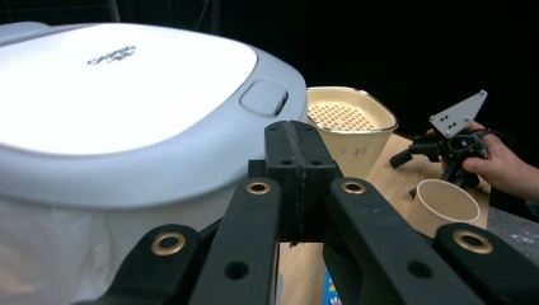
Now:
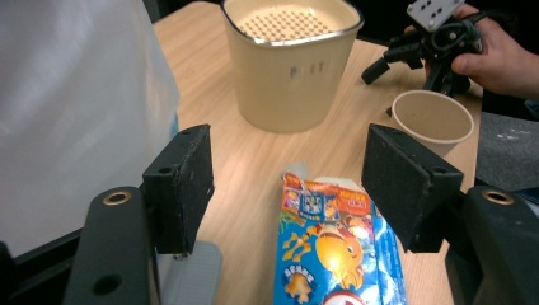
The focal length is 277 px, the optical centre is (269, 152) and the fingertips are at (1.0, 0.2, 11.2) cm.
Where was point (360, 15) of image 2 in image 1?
[396, 120]
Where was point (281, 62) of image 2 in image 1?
[335, 144]
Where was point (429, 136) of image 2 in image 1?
[445, 215]
